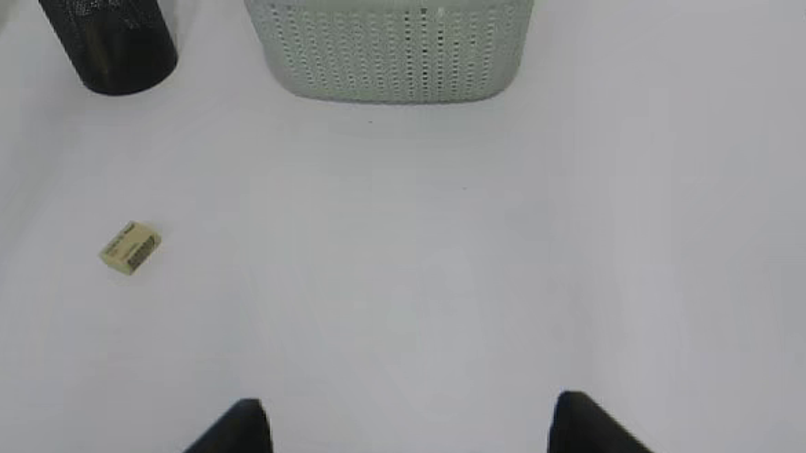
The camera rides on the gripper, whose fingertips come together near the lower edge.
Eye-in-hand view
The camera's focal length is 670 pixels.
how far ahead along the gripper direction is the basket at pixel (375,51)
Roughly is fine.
41 centimetres from the fingertips.
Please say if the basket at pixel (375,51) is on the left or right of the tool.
left
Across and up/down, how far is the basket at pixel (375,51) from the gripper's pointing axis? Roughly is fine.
Shift 2 centimetres left and 4 centimetres up.
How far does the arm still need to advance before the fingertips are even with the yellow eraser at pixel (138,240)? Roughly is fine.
Approximately 32 centimetres.
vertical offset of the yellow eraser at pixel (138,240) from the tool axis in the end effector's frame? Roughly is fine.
Shift 7 centimetres down.
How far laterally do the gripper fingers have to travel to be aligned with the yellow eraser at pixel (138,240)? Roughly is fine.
Around 17 centimetres left.
